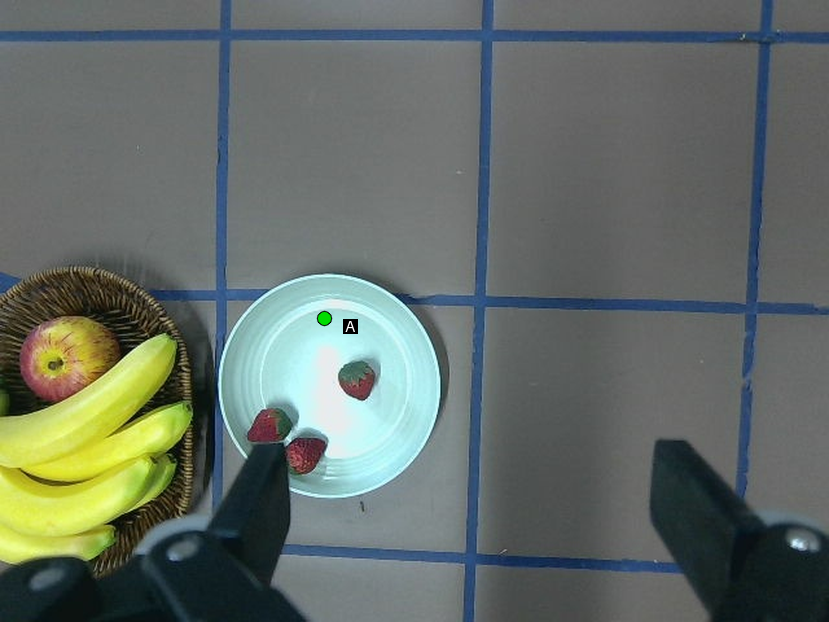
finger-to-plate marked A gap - 39.8 cm.
